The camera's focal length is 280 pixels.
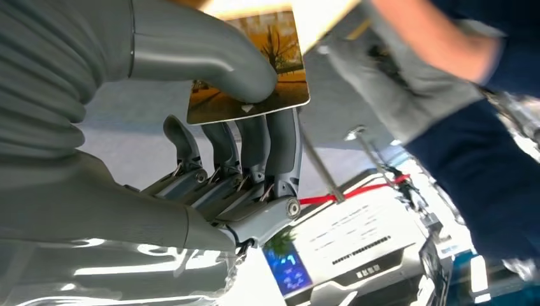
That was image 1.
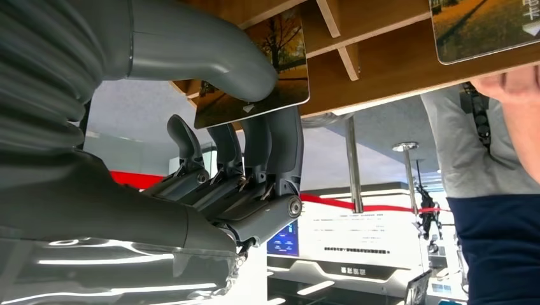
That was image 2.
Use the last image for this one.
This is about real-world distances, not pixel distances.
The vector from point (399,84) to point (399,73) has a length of 0.6 centimeters.
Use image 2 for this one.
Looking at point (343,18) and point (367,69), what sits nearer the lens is point (343,18).
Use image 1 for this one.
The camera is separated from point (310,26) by 49.2 centimeters.
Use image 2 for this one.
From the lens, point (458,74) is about 11.6 centimeters away.
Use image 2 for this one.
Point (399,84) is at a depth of 12.8 centimeters.
